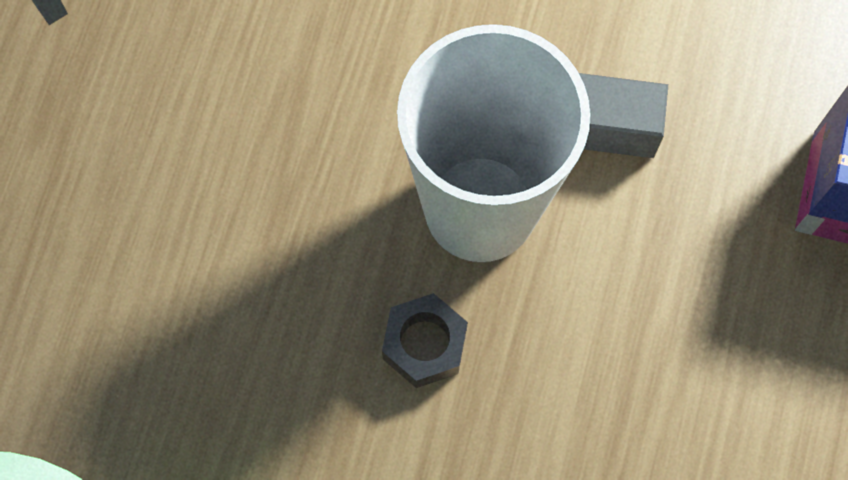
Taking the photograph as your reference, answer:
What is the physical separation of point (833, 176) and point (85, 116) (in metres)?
0.316

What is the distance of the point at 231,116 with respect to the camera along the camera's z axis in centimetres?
64.2

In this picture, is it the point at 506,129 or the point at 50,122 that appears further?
the point at 50,122

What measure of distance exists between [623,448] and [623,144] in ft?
0.420

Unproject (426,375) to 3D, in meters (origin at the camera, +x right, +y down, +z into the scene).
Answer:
(0.001, 0.055, 0.592)

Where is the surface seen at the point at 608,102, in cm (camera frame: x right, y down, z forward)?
(7.7, -5.7, 61.4)

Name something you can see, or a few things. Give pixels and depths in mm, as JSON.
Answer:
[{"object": "block", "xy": [625, 115], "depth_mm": 612}, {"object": "nut", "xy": [415, 315], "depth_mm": 602}]

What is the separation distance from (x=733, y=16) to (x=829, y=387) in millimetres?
170

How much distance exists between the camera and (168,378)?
1.996ft

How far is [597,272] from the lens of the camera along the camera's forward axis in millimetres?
622

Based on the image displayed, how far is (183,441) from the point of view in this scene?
60.1 cm

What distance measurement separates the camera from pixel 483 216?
1.756 feet

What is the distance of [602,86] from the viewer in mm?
616

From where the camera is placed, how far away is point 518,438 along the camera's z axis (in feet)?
1.975

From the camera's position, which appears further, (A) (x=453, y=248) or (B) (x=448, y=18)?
(B) (x=448, y=18)

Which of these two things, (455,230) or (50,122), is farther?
(50,122)

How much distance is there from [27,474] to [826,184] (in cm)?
35.0

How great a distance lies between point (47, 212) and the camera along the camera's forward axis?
0.629 meters
